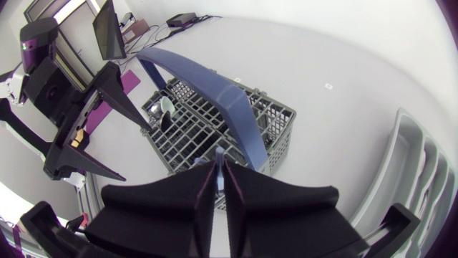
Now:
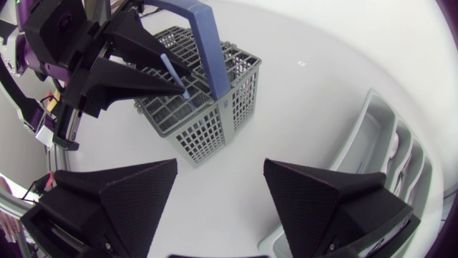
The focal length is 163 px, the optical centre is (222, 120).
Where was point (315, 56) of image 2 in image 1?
[341, 73]
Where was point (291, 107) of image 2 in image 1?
[324, 140]
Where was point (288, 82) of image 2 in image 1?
[318, 111]
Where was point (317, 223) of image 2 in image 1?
on the gripper
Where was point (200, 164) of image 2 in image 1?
hidden
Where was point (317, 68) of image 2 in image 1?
[345, 88]
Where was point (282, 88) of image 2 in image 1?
[313, 119]
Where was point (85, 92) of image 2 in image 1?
moved
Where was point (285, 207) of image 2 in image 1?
on the gripper
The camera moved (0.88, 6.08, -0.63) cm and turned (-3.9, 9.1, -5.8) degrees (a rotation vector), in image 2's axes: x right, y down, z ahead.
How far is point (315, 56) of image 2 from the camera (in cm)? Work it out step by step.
In image 1: (341, 73)
Lens distortion: too large to triangulate
Depth by eye ≈ 37.3 cm
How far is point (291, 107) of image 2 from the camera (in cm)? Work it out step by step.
In image 1: (324, 140)
Lens distortion: too large to triangulate
Depth by eye ≈ 29.0 cm
